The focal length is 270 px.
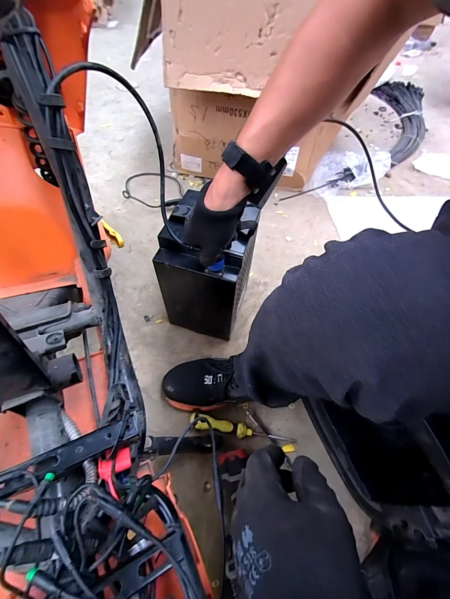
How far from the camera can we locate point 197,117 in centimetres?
83.7

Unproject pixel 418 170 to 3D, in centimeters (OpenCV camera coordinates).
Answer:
(79.6, -53.1, 109.4)

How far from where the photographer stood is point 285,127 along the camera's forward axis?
27.9 cm

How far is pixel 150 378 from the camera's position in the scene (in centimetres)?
58.4

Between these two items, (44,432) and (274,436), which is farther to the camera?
(274,436)

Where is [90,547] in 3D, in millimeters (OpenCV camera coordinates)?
(-124, 228, 244)

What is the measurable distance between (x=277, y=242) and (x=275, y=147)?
0.55m

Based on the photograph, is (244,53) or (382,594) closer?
(382,594)

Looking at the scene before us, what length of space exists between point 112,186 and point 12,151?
710 mm

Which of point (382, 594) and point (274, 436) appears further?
point (274, 436)

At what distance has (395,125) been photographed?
133.9 cm

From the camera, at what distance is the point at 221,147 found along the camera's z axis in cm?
89.8

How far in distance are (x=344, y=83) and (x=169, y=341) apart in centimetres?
54.7

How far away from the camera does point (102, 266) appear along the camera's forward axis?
0.34m

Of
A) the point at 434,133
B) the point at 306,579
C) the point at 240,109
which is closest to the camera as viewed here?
the point at 306,579

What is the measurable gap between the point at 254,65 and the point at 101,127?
0.86 m

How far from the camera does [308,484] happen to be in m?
0.20

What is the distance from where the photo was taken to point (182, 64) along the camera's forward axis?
698 mm

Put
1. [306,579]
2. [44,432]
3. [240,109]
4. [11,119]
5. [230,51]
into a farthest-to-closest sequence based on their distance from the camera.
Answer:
[240,109] > [230,51] > [11,119] > [44,432] > [306,579]

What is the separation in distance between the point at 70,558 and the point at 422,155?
1576 mm

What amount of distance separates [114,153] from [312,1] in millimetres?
829

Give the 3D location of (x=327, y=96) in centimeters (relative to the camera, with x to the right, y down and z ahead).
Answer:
(10.4, -20.6, 27.0)

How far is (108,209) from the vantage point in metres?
0.90
